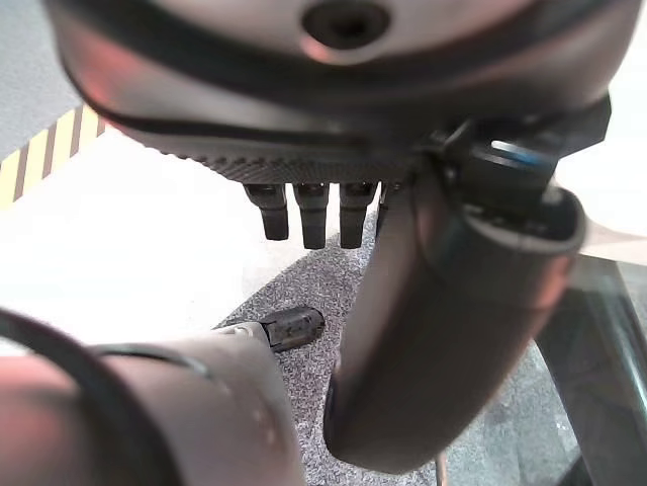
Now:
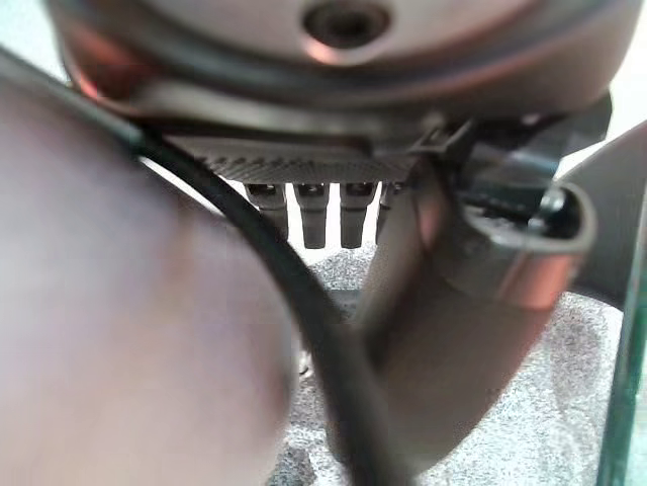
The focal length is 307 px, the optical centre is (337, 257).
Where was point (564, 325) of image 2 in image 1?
hidden
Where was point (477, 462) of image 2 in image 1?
hidden
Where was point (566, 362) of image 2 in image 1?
hidden
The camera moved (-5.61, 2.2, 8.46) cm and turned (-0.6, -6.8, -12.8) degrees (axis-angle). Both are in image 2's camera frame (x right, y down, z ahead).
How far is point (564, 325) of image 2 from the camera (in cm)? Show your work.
Same point in image 1: hidden, so can't triangulate
Depth ~ 52.3 cm
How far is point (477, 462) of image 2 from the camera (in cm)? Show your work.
Same point in image 1: hidden, so can't triangulate
Depth ~ 47.8 cm
